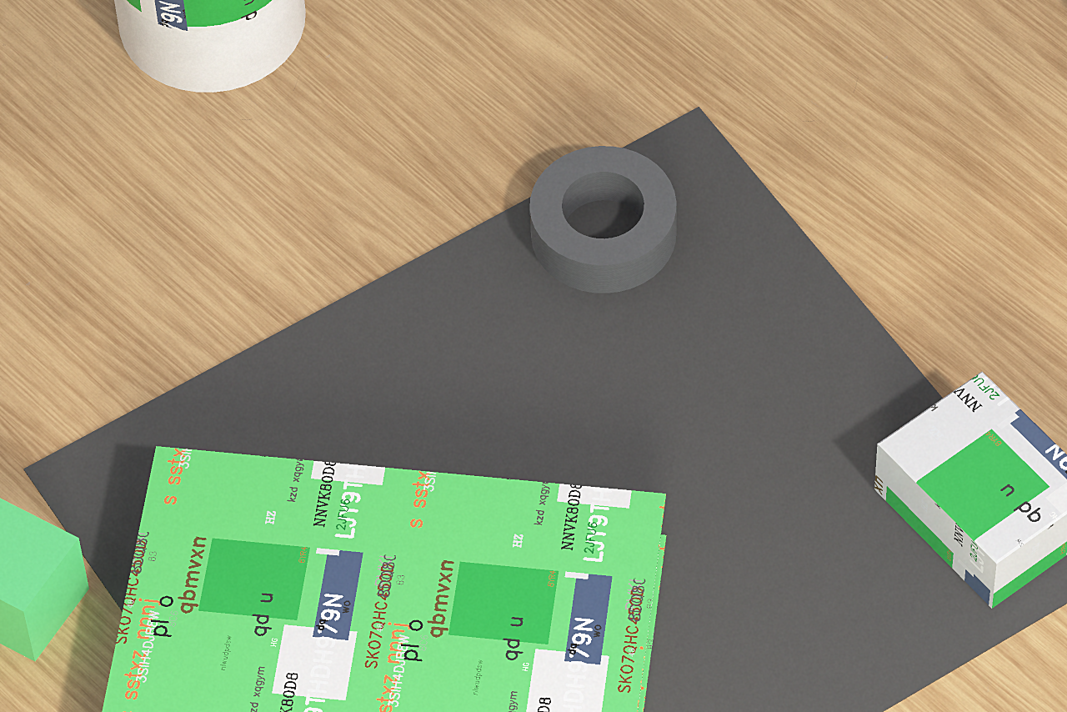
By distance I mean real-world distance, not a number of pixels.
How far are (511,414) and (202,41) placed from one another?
7.92 inches

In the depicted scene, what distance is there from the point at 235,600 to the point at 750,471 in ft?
0.674

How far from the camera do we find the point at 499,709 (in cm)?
168.1

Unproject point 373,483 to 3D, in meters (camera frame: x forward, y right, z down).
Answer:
(1.736, -0.059, 0.047)

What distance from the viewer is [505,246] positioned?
1.831m

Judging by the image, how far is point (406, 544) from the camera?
67.73 inches

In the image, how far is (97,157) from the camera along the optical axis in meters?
1.861

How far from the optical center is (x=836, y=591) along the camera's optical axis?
5.706 feet

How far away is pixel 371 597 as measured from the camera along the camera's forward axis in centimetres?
170.8

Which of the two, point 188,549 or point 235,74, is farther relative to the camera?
point 235,74

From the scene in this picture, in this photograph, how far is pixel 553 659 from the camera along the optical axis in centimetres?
169.1

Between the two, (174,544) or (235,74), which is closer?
(174,544)

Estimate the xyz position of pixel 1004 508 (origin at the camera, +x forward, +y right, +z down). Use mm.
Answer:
(1718, 173, 56)

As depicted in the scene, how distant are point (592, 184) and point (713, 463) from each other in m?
0.131

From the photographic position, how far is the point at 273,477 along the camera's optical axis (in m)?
1.738

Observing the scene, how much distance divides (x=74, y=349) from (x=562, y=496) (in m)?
0.211
